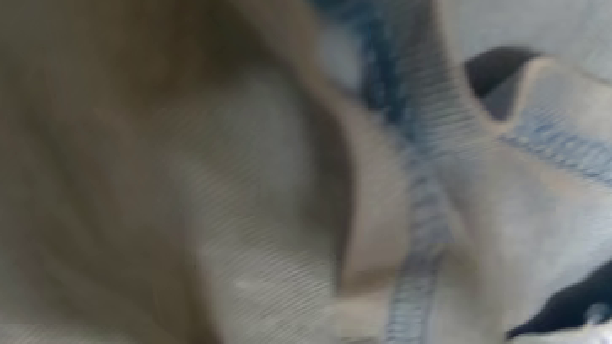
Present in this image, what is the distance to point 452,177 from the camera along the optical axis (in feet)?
0.269

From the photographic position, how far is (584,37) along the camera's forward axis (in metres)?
0.076

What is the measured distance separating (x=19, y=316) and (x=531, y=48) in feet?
0.290

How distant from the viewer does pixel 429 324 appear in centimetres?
9.2

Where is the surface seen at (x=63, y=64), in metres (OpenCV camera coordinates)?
(-0.030, -0.013, 0.073)

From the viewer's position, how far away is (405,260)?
8.6 centimetres

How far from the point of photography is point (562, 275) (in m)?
0.097

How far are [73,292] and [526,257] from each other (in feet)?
0.248

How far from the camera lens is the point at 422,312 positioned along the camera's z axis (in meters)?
0.090

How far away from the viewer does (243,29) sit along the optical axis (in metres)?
0.072

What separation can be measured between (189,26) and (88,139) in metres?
0.021

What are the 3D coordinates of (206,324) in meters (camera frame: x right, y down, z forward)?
(-0.017, 0.026, 0.094)

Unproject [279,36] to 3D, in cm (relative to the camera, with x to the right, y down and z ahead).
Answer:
(-0.3, -1.8, 7.3)

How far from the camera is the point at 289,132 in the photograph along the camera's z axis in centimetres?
8.0

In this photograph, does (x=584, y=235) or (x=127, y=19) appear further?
(x=584, y=235)

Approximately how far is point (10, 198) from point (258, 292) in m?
0.039

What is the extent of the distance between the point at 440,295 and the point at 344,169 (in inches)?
1.10

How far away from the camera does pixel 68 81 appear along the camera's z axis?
74 mm

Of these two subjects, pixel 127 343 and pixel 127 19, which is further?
pixel 127 343

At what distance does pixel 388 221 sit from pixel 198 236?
0.029 m
